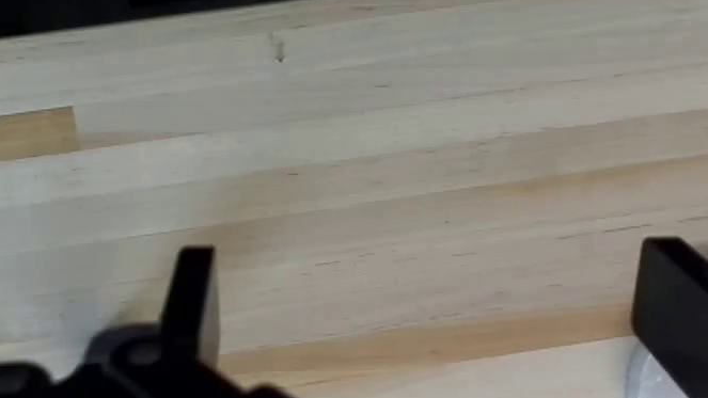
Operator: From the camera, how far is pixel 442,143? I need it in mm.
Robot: 604
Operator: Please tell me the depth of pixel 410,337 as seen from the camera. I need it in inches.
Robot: 24.1
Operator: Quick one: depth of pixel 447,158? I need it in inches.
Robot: 23.8
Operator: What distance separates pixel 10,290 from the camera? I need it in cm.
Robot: 56.6
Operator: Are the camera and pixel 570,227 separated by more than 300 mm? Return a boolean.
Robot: True
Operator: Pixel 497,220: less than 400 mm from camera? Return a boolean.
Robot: False
